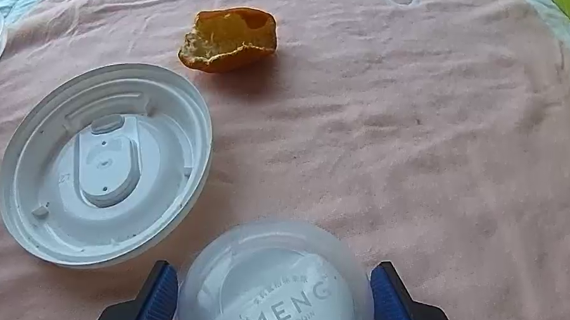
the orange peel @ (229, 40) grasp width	1.9 in
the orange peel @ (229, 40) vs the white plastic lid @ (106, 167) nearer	The white plastic lid
